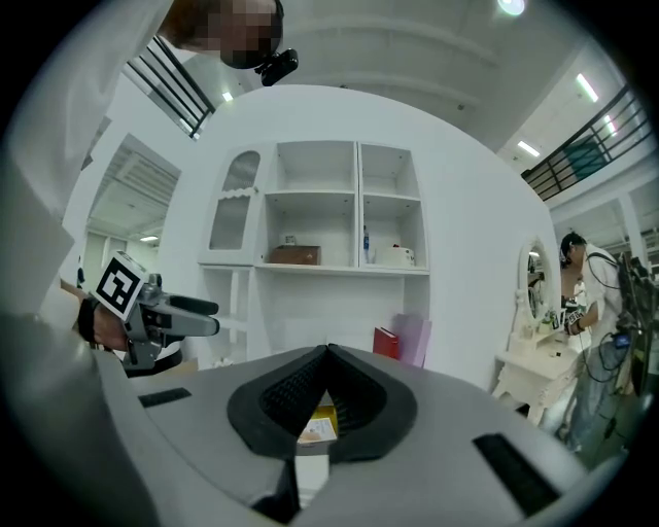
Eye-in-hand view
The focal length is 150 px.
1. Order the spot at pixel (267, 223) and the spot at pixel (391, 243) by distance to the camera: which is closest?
spot at pixel (267, 223)
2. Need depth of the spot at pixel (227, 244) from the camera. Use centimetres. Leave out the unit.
57.6
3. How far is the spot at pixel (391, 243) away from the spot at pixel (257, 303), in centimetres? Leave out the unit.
71.8
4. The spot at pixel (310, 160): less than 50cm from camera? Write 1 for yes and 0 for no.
0
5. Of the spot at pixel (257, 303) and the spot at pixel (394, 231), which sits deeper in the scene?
spot at pixel (394, 231)
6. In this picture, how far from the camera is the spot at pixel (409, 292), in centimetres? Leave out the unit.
70.9
